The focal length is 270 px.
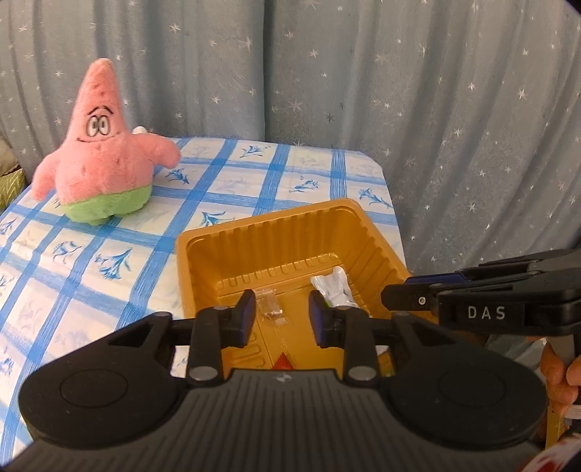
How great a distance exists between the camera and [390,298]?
0.597ft

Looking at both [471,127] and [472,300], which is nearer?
[472,300]

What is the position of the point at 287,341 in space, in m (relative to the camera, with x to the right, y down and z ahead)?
(0.004, 0.116, 0.265)

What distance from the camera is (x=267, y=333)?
27.1cm

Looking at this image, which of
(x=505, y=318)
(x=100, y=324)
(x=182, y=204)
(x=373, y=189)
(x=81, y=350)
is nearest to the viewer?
(x=81, y=350)

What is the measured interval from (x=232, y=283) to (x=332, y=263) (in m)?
0.127

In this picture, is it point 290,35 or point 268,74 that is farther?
point 268,74

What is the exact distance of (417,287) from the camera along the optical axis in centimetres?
16.1

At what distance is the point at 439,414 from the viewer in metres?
0.040

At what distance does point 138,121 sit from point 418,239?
933 mm

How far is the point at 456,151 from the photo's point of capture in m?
0.587

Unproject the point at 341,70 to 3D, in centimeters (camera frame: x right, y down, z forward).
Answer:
(12.8, -34.8, 51.0)

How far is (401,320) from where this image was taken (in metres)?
0.087

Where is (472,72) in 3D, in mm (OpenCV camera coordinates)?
(442, -369, 436)

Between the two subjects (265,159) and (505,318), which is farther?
(265,159)

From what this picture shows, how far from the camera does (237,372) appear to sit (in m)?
0.060

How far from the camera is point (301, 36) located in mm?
476

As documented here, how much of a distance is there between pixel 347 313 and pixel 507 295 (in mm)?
74

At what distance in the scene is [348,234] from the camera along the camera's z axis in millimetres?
325

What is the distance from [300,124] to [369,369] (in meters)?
0.639

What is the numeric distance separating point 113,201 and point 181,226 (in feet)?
0.363

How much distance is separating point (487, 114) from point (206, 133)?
713 millimetres

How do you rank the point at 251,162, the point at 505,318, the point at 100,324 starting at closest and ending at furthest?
the point at 505,318
the point at 100,324
the point at 251,162
